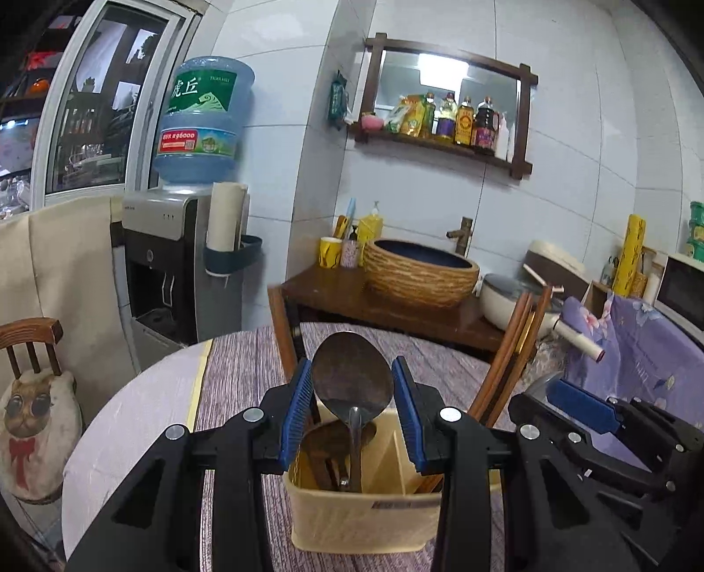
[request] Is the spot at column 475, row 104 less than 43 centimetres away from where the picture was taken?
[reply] Nope
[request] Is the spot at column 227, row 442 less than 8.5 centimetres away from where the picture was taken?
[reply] Yep
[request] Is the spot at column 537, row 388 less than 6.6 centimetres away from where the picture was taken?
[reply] Nope
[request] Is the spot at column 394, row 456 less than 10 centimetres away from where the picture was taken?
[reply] Nope
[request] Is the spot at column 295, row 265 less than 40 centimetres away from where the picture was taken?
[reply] Nope
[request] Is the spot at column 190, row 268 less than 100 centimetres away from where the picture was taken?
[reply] Yep
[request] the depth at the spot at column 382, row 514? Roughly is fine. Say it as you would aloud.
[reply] Twelve centimetres
